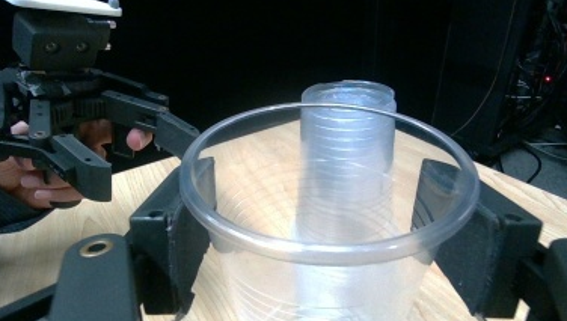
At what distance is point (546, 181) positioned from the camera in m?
1.382

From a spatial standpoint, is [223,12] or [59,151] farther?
[223,12]

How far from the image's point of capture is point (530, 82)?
1468 millimetres

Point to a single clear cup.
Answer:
(326, 235)

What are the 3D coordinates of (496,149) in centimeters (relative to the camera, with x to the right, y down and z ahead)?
(93.1, -4.6, 142.5)

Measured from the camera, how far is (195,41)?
97.6 cm

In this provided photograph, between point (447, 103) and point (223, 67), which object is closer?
point (223, 67)

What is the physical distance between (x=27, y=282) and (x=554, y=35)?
201.9 cm

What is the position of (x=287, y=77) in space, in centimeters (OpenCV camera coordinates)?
(1.4, -30.8, 122.5)

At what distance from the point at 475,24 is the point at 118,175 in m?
1.283

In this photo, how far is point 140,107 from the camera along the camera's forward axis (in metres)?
0.232

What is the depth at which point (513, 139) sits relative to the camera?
150.8cm

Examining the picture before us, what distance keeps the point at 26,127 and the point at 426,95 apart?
1.437m

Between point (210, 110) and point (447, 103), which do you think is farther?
point (447, 103)

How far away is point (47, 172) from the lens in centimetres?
23.3

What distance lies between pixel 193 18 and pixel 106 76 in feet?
2.585

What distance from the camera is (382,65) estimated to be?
1.417m

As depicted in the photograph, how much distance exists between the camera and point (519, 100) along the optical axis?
1.466 metres
